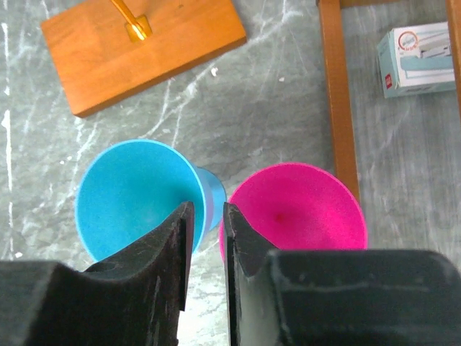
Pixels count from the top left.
Question: What distance is the small box at <413, 58> from the robot's fingertips?
Answer: approx 25.6 cm

